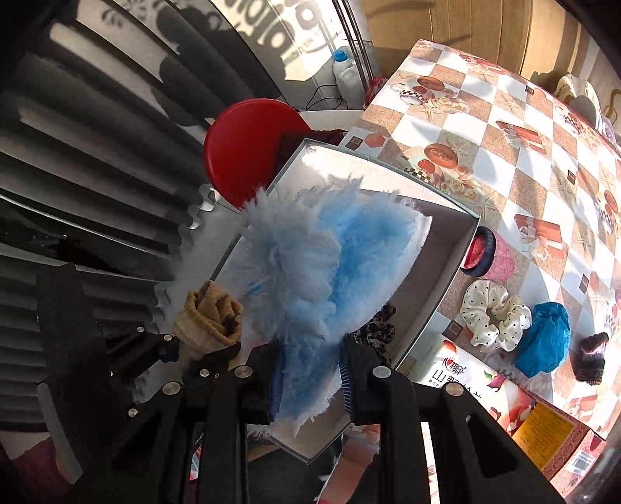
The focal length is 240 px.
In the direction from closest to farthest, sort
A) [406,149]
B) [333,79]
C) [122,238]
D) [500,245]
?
[500,245]
[406,149]
[122,238]
[333,79]

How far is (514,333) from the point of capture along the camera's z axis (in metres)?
0.18

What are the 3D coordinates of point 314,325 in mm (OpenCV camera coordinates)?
(1, 26, 101)

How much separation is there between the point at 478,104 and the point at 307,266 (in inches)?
17.17

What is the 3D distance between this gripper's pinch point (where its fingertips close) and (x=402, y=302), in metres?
0.18

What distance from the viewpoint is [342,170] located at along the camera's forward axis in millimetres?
274

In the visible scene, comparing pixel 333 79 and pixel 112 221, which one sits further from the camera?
pixel 333 79

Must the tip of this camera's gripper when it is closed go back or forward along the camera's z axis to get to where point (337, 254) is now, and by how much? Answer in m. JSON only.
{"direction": "back", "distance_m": 0.028}

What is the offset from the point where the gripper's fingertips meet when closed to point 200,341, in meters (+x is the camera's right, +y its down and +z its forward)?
(-0.081, 0.018, 0.021)

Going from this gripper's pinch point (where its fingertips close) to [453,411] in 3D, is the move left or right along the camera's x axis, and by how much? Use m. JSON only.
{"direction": "right", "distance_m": 0.042}

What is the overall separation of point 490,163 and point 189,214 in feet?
3.96

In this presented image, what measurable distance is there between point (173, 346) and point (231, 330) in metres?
0.05

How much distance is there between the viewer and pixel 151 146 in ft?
2.36

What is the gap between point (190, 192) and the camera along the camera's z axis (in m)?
1.01

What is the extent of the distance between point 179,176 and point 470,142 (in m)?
1.09

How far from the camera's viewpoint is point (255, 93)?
3.063 ft

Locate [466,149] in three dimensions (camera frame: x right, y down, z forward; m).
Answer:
(0.228, -0.171, 0.271)

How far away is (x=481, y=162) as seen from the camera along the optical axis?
0.857 ft

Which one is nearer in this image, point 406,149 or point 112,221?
point 406,149

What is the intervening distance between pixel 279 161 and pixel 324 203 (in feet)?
1.92

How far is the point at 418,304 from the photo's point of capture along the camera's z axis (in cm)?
26.4

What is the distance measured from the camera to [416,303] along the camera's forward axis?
265mm

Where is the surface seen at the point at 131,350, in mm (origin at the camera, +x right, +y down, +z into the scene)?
(-139, 65, 136)

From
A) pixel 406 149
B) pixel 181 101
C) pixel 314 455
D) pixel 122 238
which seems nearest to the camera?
pixel 314 455

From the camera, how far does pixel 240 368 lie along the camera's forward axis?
0.08m

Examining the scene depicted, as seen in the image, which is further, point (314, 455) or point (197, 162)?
point (197, 162)

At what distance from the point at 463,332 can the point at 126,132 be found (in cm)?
112.0
